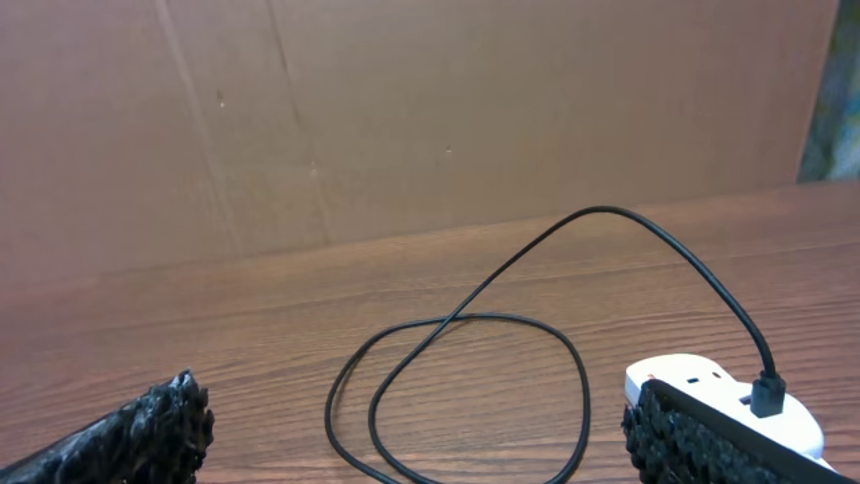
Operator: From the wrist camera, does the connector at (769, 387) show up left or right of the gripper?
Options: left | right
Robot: right
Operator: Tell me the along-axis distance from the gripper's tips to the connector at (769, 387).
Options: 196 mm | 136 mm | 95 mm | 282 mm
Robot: 95 mm
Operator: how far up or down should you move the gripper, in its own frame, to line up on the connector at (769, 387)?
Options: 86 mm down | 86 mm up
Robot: 86 mm down
